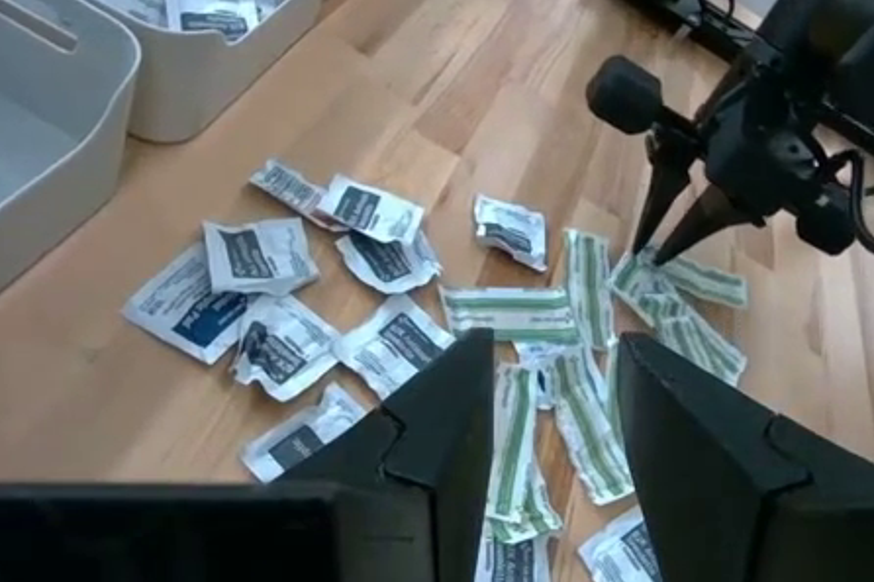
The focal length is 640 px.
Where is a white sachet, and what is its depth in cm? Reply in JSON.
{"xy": [287, 359], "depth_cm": 29.3}
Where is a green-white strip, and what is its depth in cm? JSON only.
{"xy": [586, 253], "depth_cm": 43.1}
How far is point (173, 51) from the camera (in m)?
0.283
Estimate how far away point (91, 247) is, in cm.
28.8
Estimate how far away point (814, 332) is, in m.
0.492
